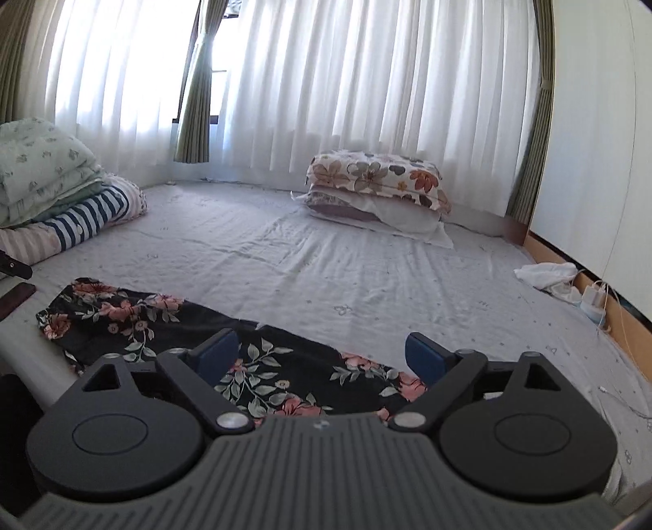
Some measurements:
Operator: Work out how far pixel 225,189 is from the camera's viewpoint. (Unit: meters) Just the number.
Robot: 1.811
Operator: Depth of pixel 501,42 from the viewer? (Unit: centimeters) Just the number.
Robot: 129.8
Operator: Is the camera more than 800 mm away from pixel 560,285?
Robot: yes
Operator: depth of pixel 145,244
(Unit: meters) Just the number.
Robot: 0.883
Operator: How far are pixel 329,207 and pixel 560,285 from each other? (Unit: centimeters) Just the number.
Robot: 109.7
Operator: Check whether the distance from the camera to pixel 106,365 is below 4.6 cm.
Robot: no
